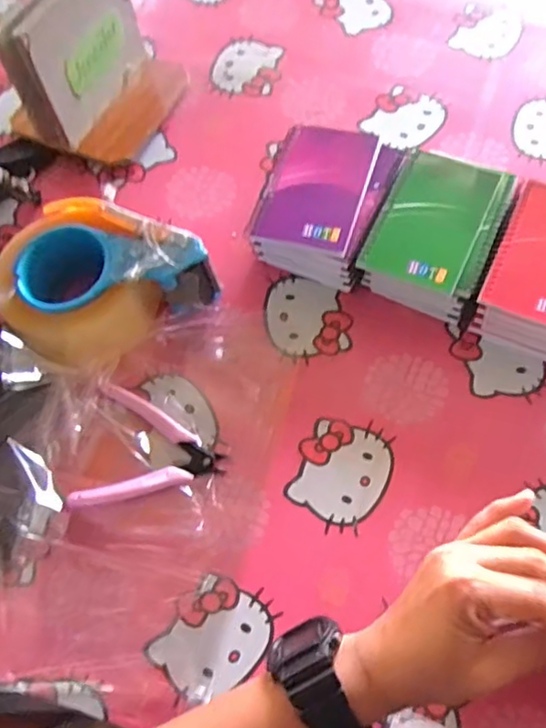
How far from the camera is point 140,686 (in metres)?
0.423

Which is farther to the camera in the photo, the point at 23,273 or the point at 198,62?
the point at 198,62

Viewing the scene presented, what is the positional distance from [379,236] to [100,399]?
0.266m

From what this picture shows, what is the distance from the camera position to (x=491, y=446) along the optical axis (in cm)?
47.5

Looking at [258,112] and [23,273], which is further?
[258,112]

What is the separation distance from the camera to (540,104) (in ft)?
2.069

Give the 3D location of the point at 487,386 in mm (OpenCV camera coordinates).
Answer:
(176, 19, 499)

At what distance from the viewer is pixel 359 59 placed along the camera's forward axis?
68.6cm

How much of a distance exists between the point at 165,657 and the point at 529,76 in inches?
25.24

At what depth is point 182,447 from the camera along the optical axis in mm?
496

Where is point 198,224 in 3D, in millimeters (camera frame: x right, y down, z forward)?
(-68, -127, 602)

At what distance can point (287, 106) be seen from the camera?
2.180 feet

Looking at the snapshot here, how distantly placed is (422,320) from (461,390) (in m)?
0.071

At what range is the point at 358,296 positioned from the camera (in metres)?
0.550

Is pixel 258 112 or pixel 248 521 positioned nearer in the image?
pixel 248 521

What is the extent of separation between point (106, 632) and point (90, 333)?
0.727 ft

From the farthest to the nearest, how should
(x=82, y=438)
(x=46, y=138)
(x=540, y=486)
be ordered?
(x=46, y=138), (x=82, y=438), (x=540, y=486)

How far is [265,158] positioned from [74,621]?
44.6cm

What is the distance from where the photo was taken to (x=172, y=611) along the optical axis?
445 mm

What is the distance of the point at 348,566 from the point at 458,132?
0.436 metres

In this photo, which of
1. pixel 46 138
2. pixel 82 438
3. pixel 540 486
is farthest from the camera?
pixel 46 138

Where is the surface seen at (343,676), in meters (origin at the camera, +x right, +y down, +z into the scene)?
(0.035, 0.154, 0.294)

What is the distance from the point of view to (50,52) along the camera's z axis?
578mm
